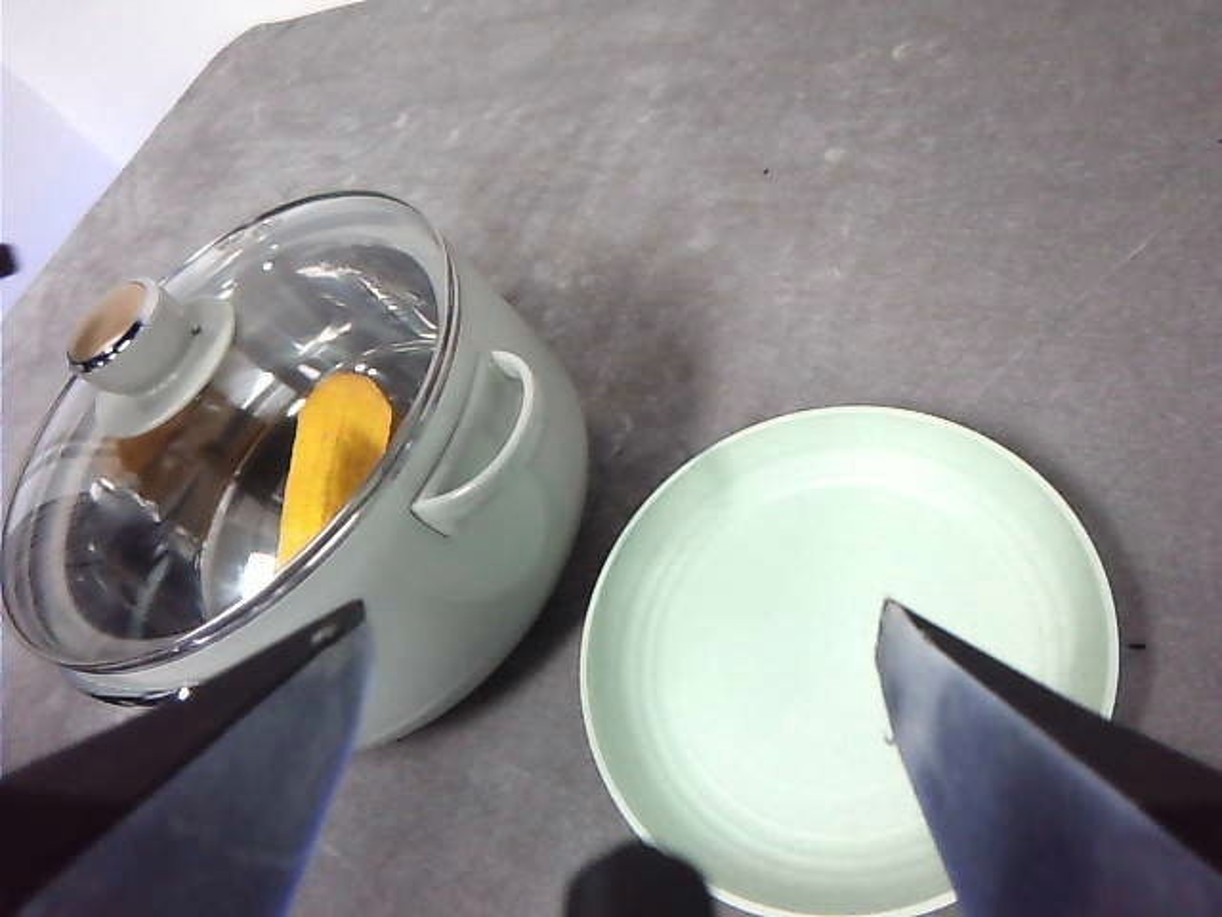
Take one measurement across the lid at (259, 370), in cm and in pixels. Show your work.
Physical span: about 24.1 cm
Edge pixels: (35, 648), (396, 201)
Span in the image = sqrt((396 - 35)^2 + (648 - 201)^2) = 575 px
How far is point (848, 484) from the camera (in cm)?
37.5
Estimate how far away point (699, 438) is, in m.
0.432
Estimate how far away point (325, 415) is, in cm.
42.4
